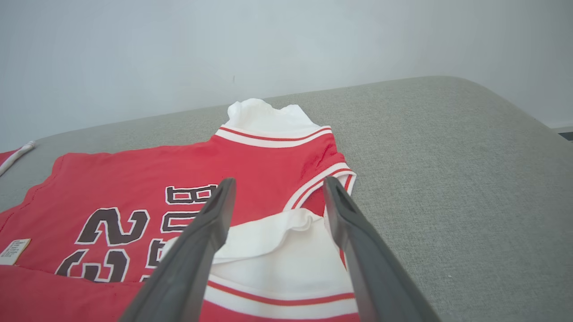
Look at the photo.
How far would I have to move to get from pixel x=454, y=309 to pixel x=400, y=214 in a straight line? [meters]
Answer:
Somewhere around 0.077m.
Now find how far pixel x=261, y=192 is from pixel x=291, y=121. [meters]
Answer:
Approximately 0.130m.
Please estimate how far pixel x=436, y=132 lies from pixel x=265, y=232. [meters]
Answer:
~0.242m
